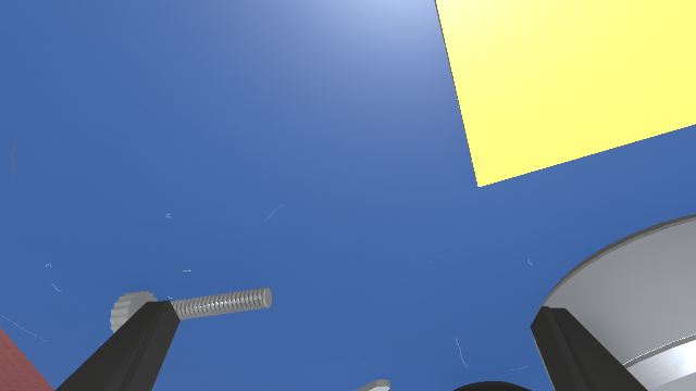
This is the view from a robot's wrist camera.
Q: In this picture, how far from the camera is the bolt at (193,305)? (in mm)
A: Depth: 107 mm.
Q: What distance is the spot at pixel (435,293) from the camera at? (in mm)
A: Roughly 117 mm from the viewpoint.
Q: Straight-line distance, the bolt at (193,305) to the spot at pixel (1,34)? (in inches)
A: Around 3.0 in, point to point.
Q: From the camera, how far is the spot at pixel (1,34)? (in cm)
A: Depth: 6.8 cm.
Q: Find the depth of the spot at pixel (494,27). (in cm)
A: Roughly 6.5 cm from the viewpoint.
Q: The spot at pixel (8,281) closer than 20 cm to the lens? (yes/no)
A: yes
